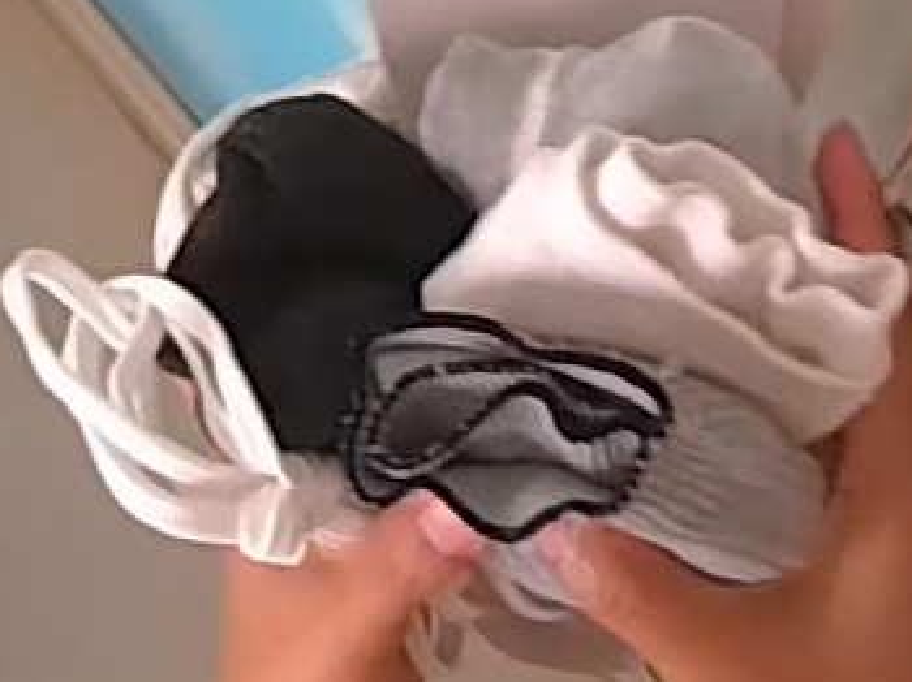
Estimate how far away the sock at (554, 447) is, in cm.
29.5
